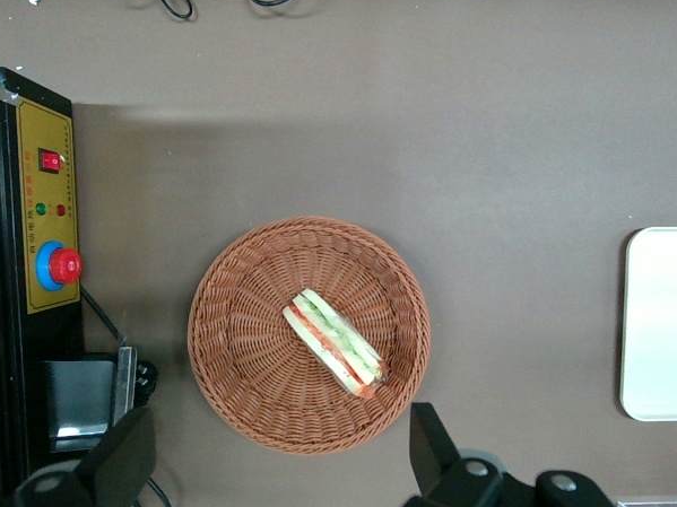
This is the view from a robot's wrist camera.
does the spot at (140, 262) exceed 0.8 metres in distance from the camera no
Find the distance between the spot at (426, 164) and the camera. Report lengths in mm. 572
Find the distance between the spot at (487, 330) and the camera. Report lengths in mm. 583
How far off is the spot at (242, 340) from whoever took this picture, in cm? 56.7
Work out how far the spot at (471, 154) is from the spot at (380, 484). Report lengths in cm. 46.3
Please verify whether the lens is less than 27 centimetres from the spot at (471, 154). no
